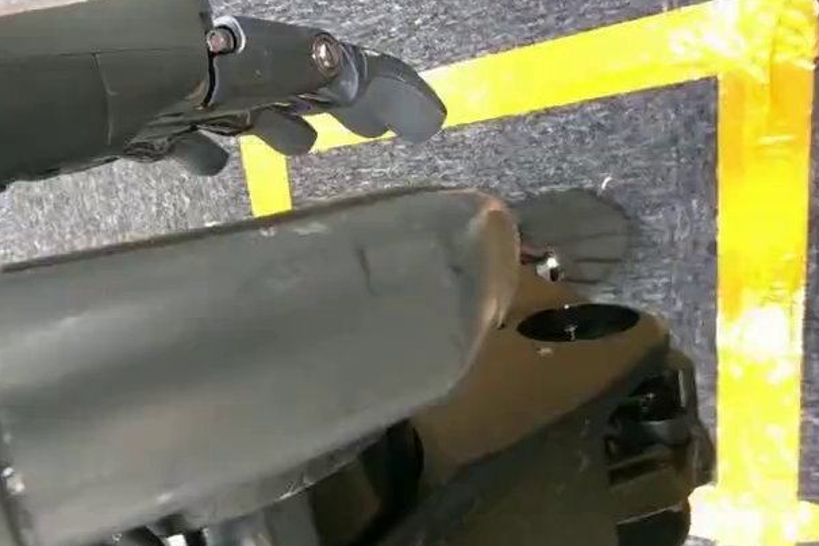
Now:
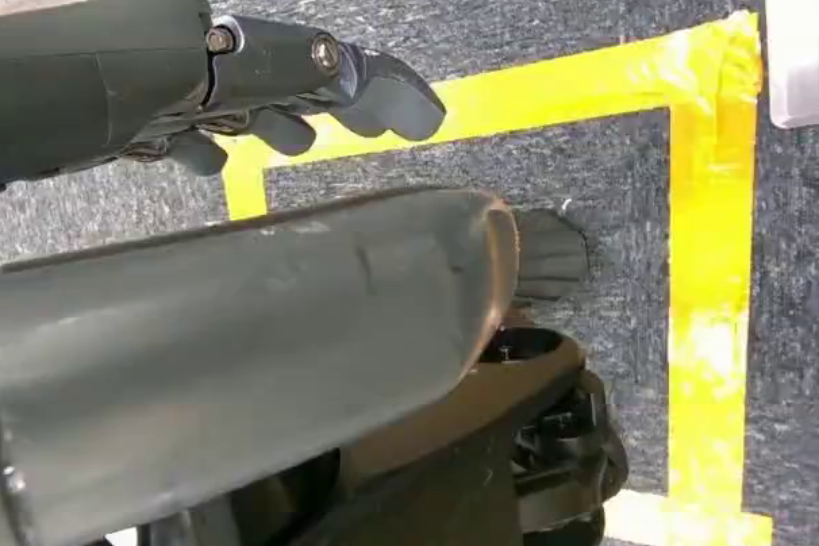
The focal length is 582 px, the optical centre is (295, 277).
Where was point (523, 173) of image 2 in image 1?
[560, 152]
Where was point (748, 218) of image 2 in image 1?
[803, 191]
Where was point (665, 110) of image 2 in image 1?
[713, 79]
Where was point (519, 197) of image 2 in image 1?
[555, 177]
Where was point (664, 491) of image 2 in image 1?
[713, 479]
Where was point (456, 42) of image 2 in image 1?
[487, 17]
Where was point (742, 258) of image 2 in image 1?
[798, 234]
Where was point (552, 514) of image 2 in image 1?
[643, 503]
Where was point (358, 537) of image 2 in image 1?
[457, 532]
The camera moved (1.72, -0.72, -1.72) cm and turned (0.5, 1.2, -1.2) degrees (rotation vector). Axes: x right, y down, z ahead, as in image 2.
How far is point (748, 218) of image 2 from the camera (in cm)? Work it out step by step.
In image 1: (803, 191)
Lens distortion: too large to triangulate
Estimated depth ≈ 50.5 cm
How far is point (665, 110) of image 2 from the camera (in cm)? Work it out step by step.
In image 1: (713, 79)
Lens distortion: small
Without the rotation = (713, 79) rotated by (-0.5, -1.2, 1.2) degrees = (698, 96)
Parallax in x = 698 - 665 = 33 px
Pixels from centre = 698 - 295 = 403 px
Depth = (focal length × move right - pixels from centre × move ahead) / parallax = (582 × 1.72 - 403 × (-1.72)) / 33 = (1001.04 - (-693.16)) / 33 = 1694.2 / 33 = 51.3 cm
